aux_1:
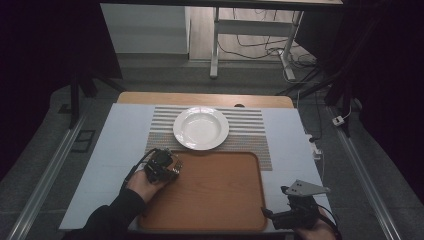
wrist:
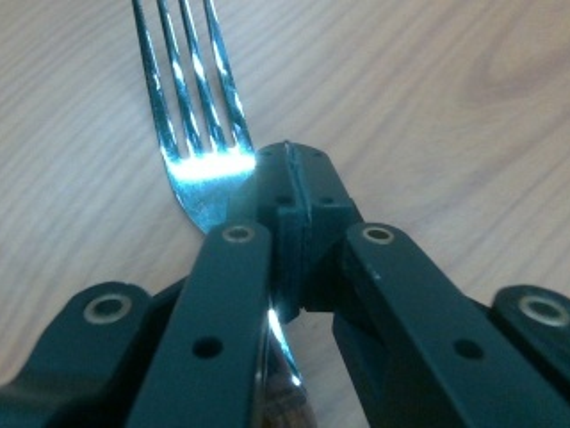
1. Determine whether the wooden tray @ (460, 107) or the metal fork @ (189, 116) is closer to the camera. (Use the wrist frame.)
metal fork
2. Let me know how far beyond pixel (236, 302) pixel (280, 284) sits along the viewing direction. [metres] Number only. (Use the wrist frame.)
0.026
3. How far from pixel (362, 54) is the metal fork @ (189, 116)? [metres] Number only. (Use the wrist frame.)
0.055
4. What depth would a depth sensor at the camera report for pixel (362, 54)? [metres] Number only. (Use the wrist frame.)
0.117
